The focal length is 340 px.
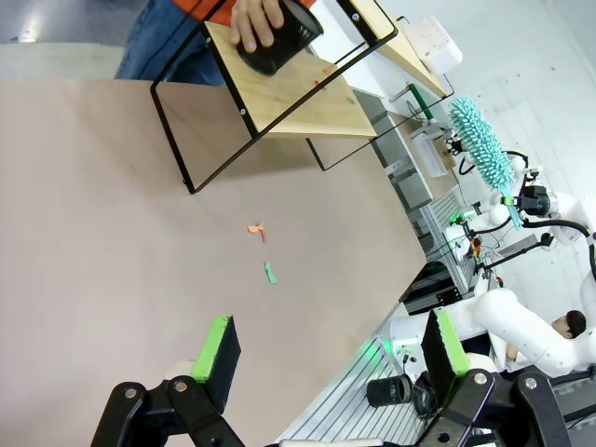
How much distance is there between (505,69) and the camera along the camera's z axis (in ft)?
10.250

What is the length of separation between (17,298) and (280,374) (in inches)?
14.70

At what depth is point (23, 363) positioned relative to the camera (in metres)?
0.234

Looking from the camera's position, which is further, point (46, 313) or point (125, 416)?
point (46, 313)

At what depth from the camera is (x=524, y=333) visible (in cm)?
73.6

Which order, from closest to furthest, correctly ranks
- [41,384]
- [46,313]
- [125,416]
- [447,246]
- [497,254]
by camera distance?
[125,416] → [41,384] → [46,313] → [447,246] → [497,254]

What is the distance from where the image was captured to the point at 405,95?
7.984ft

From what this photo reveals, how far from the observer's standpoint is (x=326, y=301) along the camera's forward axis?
2.043 ft

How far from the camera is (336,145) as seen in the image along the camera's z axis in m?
0.921

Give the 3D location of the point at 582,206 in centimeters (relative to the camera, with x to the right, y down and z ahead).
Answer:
(87.8, -6.9, 77.2)

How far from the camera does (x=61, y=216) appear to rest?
32.5 centimetres

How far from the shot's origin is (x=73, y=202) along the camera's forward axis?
342 millimetres

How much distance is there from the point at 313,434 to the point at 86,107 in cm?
74.7

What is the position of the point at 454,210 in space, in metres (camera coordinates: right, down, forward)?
(1.298, -0.146, 2.585)

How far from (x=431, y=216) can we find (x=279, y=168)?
1564 mm

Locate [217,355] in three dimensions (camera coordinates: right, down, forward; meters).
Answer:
(-0.029, 0.046, 0.115)

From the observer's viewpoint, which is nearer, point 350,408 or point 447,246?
point 350,408

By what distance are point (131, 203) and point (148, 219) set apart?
3.1 centimetres

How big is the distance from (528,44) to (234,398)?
14.651 ft

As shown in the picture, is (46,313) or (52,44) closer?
(46,313)

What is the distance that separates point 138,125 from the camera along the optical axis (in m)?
0.455

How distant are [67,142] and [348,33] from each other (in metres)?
1.758

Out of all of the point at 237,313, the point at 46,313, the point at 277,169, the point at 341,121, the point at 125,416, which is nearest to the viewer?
the point at 125,416
